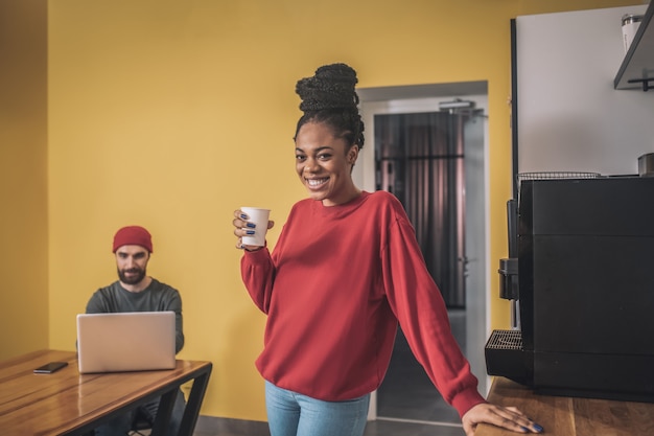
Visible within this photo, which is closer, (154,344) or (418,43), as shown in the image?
(154,344)

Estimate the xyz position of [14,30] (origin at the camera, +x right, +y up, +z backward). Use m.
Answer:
(-1.97, 1.18, -3.96)

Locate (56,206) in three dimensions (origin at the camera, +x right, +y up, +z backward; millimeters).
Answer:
(-1770, 75, -4113)

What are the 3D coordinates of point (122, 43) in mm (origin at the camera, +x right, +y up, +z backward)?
(-1288, 1100, -3957)

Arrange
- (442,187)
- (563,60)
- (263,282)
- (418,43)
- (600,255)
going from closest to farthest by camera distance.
(600,255) → (263,282) → (563,60) → (418,43) → (442,187)

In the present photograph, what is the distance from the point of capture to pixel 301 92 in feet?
5.06

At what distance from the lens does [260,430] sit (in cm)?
365

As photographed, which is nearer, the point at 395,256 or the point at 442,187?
the point at 395,256

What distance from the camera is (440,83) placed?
3318mm

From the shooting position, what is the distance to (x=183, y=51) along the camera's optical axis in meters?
3.82

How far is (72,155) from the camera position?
4090 mm

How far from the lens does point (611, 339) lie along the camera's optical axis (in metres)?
1.18

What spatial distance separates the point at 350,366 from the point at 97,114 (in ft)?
10.4

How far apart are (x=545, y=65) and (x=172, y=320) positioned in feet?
5.26

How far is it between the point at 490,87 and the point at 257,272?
6.95ft

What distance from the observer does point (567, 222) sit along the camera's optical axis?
47.1 inches

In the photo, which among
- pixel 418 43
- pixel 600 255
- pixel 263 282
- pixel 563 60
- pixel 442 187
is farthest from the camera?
pixel 442 187

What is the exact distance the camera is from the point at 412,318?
51.1 inches

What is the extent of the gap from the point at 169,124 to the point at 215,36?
606mm

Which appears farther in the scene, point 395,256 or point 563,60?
point 563,60

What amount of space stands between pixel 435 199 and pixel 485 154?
99.9 inches

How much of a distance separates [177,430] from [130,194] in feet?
5.36

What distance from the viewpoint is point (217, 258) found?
147 inches
